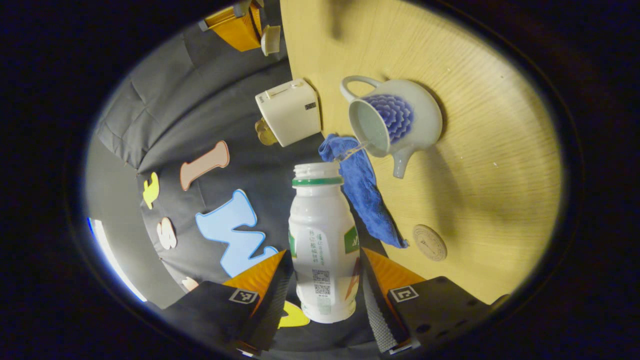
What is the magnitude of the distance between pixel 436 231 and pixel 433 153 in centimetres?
14.0

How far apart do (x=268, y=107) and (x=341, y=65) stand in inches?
9.16

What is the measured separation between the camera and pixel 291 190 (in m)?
0.55

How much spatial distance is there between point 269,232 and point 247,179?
0.24 meters

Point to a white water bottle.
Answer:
(322, 235)

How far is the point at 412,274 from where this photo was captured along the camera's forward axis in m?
0.08

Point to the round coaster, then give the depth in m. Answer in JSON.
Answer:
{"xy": [429, 242], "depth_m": 0.207}

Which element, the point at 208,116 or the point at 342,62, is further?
the point at 208,116

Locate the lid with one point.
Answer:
[270,39]

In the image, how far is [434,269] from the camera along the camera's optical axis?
0.22 metres

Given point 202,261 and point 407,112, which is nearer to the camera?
point 407,112

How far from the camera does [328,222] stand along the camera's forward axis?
9.7cm

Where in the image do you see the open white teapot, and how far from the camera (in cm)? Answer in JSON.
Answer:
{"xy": [400, 118], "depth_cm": 8.5}

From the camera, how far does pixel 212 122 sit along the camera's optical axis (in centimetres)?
59.0

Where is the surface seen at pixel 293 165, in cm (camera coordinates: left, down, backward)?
(9.4, -7.3, -55.9)

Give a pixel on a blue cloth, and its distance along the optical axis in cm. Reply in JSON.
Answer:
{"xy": [364, 195], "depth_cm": 36.3}

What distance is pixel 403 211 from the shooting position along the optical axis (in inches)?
10.73

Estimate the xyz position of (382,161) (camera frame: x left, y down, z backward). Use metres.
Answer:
(-0.110, -0.044, -0.262)

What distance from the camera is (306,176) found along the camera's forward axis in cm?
10.3

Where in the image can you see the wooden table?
(489,150)

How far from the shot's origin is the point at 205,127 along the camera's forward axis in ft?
1.94

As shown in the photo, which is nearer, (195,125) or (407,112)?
(407,112)

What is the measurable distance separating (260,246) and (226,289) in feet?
1.76
